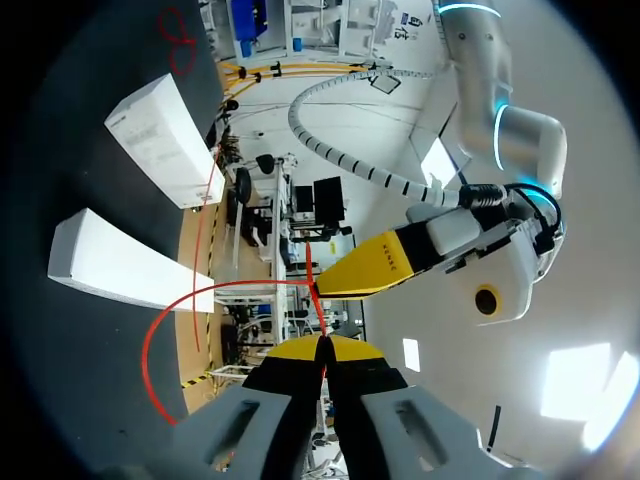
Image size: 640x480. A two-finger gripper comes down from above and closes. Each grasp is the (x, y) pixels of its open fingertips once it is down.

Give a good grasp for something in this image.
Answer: [[182, 281], [186, 301]]

